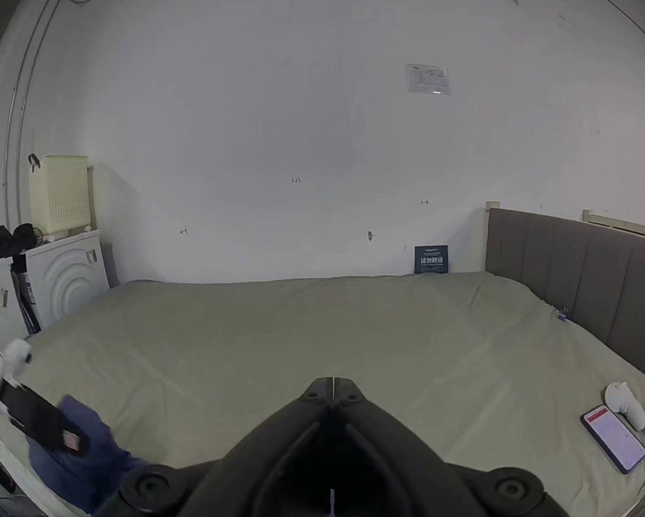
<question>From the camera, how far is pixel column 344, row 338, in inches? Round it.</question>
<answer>About 26 inches.</answer>
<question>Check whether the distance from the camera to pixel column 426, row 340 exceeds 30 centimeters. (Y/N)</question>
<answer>Y.</answer>
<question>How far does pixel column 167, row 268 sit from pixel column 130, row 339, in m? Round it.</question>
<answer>Around 0.77 meters, point to point.</answer>
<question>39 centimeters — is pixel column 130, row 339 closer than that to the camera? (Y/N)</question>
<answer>N.</answer>
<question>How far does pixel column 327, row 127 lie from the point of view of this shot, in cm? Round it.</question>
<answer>I'd estimate 113 centimeters.</answer>
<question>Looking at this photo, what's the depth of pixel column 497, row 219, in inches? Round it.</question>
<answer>That's 40 inches.</answer>
